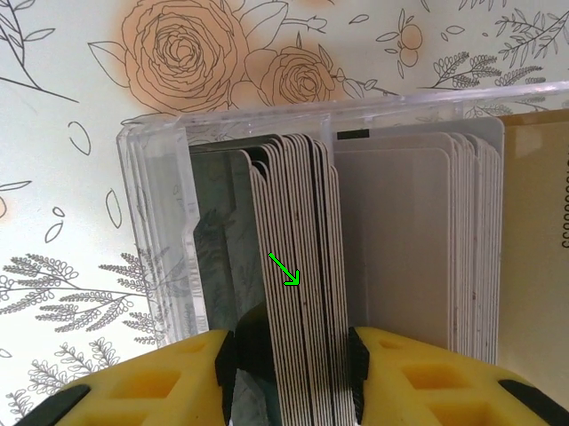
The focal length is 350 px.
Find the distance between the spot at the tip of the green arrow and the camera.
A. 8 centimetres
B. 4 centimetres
A
